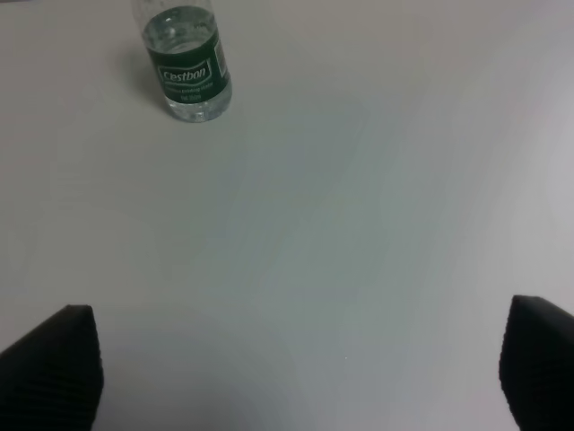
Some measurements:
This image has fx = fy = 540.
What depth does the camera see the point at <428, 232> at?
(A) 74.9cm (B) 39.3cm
B
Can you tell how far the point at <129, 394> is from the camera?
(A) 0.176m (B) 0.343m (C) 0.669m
B
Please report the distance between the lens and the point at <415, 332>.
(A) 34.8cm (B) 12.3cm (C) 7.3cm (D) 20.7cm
A
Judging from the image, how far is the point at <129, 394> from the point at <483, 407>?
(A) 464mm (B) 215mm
B
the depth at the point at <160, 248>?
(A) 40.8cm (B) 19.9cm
A
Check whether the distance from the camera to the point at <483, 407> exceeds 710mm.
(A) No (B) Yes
A
